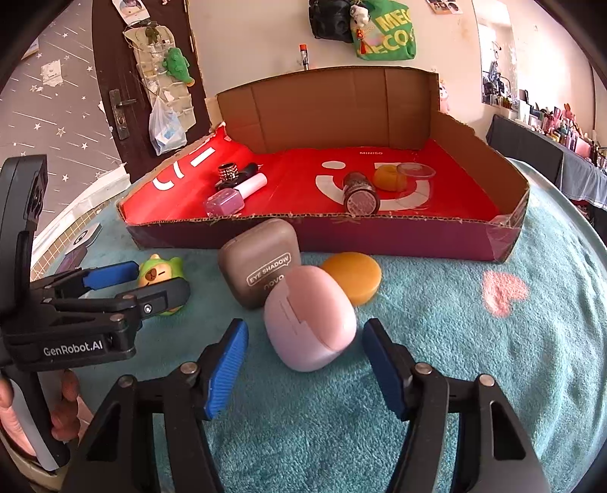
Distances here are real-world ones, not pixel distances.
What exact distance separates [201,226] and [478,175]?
0.245 metres

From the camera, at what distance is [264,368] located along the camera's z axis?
0.377ft

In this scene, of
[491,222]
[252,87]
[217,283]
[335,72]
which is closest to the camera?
[491,222]

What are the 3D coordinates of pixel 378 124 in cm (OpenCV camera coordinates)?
(11.5, -21.5, 30.1)

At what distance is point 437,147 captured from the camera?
0.844ft

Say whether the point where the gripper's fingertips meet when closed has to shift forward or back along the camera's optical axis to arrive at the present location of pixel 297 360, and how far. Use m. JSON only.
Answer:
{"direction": "back", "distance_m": 0.029}

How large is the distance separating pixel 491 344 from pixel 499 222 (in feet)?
0.241

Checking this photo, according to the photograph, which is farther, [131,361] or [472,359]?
[131,361]

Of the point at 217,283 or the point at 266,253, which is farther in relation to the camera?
the point at 217,283

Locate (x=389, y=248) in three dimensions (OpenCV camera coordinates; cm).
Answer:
(5.8, -1.1, 15.2)

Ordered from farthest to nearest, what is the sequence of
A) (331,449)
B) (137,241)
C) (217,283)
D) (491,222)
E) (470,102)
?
1. (470,102)
2. (137,241)
3. (217,283)
4. (491,222)
5. (331,449)

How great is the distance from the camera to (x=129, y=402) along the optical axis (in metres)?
0.049

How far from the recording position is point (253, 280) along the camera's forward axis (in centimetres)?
12.8

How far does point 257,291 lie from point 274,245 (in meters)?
0.029

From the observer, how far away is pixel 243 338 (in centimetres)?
10.7

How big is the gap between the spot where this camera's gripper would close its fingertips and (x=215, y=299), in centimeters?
7.1

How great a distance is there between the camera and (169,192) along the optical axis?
25.4 centimetres

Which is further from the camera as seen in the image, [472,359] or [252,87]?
[252,87]

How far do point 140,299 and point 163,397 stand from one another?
7.2cm

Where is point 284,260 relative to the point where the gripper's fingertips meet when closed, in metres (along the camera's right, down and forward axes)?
(-0.013, -0.038, 0.007)

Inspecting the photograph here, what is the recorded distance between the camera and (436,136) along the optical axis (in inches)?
10.19

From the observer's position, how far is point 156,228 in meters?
0.178

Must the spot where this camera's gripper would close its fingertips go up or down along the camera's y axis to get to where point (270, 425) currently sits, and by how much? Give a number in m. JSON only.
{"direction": "down", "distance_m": 0.041}

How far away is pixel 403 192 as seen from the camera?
0.720 ft

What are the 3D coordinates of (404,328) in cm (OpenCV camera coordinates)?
(5.7, 3.7, 11.9)

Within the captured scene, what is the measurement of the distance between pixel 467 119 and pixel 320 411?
160.3cm

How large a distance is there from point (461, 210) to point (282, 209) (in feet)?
0.562
